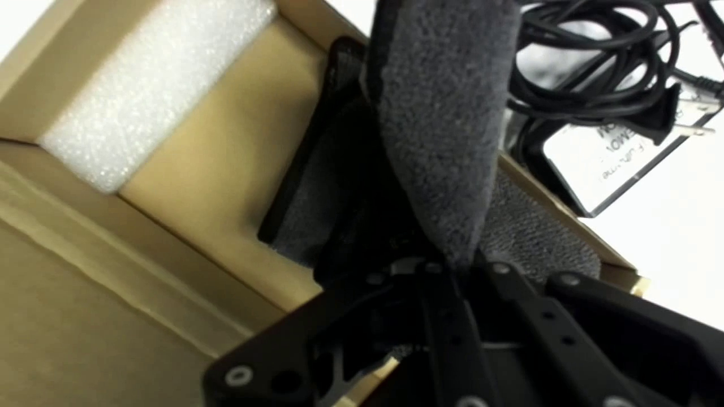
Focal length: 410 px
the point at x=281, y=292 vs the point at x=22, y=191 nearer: the point at x=22, y=191
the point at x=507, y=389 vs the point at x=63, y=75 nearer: the point at x=507, y=389
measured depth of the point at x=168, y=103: 0.187 m
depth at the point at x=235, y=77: 0.192 m
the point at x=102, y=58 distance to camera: 0.173 m
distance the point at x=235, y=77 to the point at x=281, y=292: 0.104 m
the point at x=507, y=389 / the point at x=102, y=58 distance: 0.191 m
